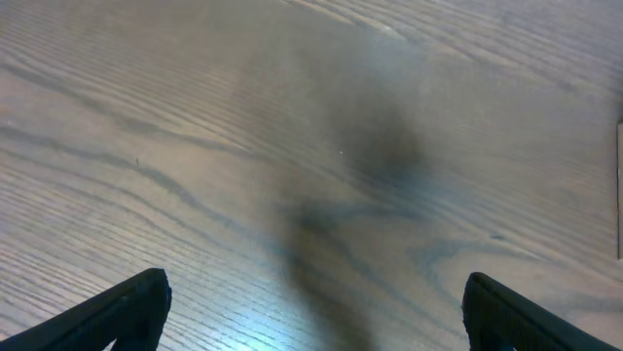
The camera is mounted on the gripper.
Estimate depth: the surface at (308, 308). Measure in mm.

250

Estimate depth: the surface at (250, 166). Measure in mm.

289

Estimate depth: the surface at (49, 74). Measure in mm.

323

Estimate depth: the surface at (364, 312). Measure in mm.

249

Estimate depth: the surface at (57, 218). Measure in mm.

273

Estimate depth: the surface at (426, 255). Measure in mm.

263

